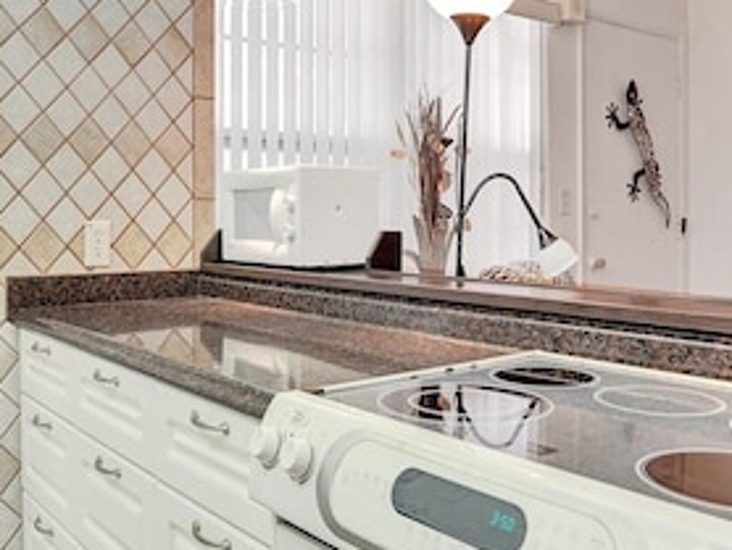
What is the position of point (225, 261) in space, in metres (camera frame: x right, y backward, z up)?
(-0.44, -2.49, 0.05)

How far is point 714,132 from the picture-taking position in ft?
14.6

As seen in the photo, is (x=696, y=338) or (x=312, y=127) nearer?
(x=696, y=338)

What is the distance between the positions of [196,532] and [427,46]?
2.50m

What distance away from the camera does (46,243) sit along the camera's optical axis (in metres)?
2.21

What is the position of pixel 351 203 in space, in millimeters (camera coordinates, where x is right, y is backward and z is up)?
(-43, -2199, 201)

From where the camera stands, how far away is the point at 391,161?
10.7ft

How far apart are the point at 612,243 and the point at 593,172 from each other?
389mm

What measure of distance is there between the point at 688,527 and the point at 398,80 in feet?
9.09

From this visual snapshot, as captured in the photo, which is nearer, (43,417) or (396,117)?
(43,417)

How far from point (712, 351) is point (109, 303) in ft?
5.34

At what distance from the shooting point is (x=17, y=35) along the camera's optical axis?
82.6 inches

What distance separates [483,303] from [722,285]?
3.33m

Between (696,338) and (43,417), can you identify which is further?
(43,417)

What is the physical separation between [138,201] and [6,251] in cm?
41

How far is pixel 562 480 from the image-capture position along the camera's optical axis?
804 millimetres

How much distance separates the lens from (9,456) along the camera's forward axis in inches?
86.0

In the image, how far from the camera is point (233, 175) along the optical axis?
232 cm

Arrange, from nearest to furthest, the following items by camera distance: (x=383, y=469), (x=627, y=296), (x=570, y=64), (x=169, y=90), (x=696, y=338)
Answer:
(x=383, y=469)
(x=696, y=338)
(x=627, y=296)
(x=169, y=90)
(x=570, y=64)

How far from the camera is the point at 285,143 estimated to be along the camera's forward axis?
113 inches

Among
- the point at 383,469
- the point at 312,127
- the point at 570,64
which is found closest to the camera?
the point at 383,469

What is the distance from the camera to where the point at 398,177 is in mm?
3296

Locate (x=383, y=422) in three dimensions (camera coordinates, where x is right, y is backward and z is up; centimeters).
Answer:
(2, -101, -18)
